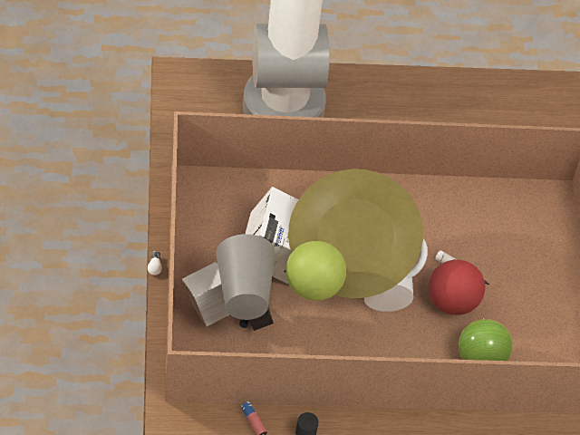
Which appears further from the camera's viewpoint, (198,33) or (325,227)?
(198,33)

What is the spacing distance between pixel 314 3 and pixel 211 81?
293 mm

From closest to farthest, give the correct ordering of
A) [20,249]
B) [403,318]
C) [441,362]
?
[441,362], [403,318], [20,249]

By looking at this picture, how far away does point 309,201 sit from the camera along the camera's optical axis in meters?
2.429

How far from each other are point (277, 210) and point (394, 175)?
245 millimetres

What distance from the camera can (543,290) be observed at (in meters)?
2.503

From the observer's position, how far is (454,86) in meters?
2.718

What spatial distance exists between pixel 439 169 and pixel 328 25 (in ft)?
3.846

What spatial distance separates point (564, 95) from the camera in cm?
272.7

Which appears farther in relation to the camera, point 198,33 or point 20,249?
point 198,33

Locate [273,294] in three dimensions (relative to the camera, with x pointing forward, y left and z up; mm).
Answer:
(2460, 23, -107)

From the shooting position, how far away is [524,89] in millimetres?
2727

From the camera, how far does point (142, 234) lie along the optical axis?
11.019 ft

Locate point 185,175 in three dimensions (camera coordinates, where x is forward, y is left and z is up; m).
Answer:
(2.569, 0.152, 0.061)

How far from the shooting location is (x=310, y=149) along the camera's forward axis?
2555 millimetres

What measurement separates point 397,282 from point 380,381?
14.8 centimetres

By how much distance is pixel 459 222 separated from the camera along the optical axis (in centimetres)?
256.2
